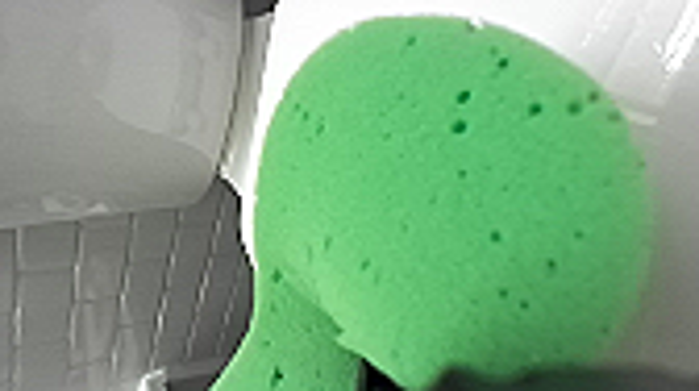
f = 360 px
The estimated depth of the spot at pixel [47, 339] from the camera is 68.4cm.
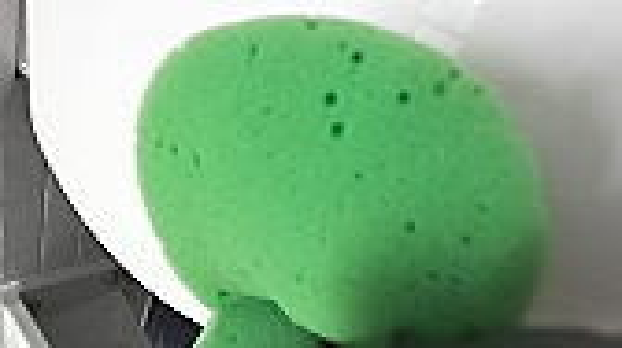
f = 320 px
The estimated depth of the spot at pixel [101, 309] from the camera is 94.6cm.
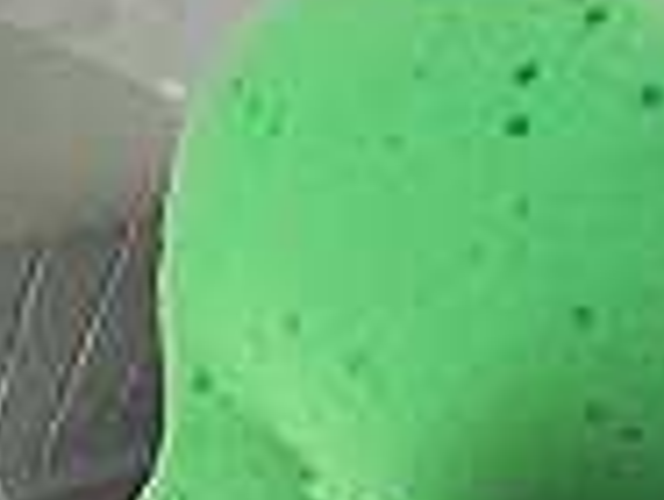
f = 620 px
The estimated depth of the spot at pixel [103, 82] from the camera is 25.3cm.
